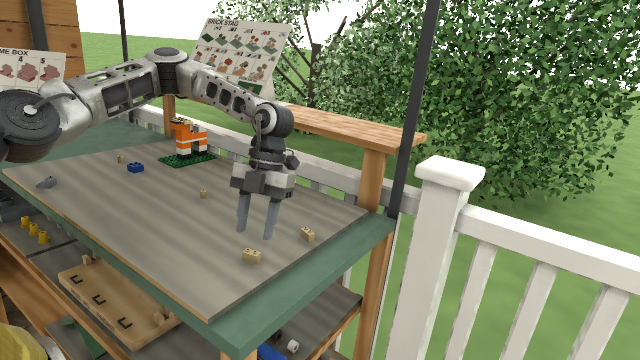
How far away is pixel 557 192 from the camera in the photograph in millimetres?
4567

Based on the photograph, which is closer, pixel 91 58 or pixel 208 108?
pixel 208 108

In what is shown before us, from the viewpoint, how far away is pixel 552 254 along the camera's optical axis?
2.569ft

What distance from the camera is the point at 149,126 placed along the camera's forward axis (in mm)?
1592

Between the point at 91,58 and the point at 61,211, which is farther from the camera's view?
the point at 91,58

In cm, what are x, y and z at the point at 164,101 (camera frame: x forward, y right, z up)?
(140.6, -60.7, 30.7)

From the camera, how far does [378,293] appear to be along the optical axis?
3.313 feet

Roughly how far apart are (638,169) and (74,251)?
9333mm

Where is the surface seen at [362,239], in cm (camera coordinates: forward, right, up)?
(84.0, 9.9, -13.9)

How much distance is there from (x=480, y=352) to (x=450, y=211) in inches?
75.25

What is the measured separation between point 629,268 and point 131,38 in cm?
4372.4

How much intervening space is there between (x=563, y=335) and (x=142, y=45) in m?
32.00

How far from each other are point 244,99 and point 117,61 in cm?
1828.9

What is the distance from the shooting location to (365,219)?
3.077 ft

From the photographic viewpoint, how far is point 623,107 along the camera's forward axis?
11.365 ft

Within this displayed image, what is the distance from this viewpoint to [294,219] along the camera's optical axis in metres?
0.87

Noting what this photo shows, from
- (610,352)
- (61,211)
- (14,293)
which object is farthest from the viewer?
(610,352)

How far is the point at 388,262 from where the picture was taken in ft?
3.30

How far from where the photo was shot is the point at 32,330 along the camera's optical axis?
1.52 meters

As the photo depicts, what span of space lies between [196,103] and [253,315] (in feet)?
29.85

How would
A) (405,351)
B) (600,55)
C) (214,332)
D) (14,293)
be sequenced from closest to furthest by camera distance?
(214,332) < (405,351) < (14,293) < (600,55)

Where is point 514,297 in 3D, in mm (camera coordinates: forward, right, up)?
(2888, 1561, -943)

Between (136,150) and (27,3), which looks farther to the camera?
(27,3)
